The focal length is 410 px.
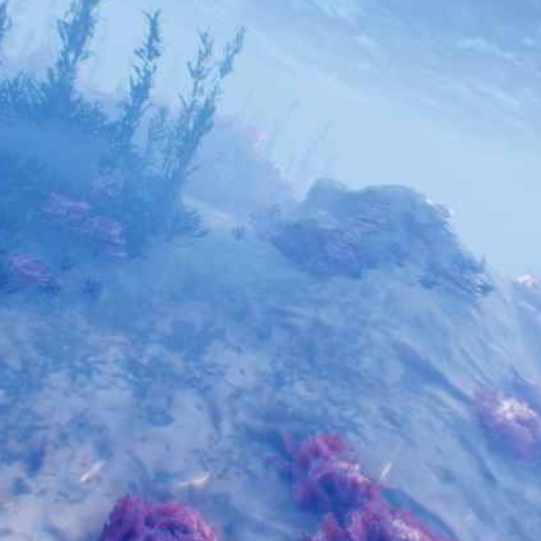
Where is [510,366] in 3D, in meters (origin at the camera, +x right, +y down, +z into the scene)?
(6.75, 2.60, 12.35)

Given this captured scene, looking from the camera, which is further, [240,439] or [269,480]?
[240,439]

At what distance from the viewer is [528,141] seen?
33.9 m

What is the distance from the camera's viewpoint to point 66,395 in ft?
25.9

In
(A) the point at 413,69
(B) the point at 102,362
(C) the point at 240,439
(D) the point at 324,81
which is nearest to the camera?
(C) the point at 240,439

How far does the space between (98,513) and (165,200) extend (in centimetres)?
1003

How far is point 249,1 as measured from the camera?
28.6 meters

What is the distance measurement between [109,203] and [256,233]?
260 inches

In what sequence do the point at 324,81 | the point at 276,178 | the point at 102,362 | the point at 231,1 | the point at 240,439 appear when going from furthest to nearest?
the point at 324,81 > the point at 231,1 > the point at 276,178 > the point at 102,362 > the point at 240,439

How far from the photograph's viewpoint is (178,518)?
592 centimetres

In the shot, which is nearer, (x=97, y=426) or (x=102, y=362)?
(x=97, y=426)

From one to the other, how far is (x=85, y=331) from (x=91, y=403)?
5.83 ft

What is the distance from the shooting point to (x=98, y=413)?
786cm

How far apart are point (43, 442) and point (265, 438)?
12.6 feet

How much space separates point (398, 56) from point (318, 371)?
2481 cm

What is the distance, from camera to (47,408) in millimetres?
7609

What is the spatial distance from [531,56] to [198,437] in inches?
851

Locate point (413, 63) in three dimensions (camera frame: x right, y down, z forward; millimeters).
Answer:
(9658, -14052, 26805)

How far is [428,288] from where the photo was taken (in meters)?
13.0

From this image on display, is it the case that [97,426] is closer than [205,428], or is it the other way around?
[97,426]

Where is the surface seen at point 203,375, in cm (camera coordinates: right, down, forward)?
(-148, 220, 924)

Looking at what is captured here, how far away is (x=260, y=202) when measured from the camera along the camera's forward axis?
71.3ft

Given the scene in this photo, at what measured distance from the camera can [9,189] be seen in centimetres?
1004
